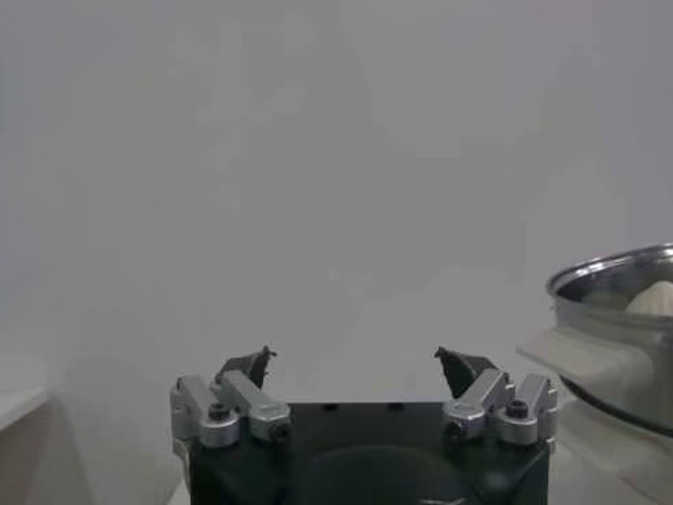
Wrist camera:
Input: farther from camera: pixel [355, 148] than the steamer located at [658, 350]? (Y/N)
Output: Y.
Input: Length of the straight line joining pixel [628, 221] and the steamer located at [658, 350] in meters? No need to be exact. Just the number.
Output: 0.45
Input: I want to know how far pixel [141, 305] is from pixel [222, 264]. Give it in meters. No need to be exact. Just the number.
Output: 0.13
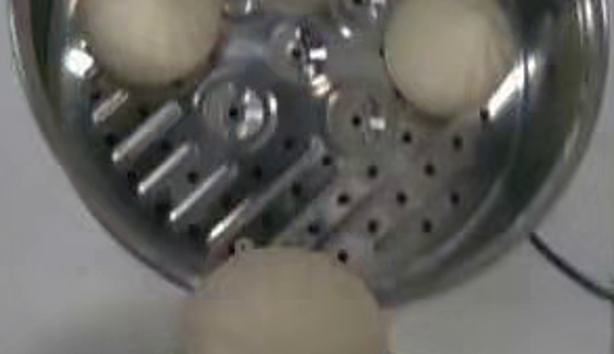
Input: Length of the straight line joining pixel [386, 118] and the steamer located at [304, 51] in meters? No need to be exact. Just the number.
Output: 0.06
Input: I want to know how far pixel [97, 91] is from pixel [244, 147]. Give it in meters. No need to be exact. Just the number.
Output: 0.09
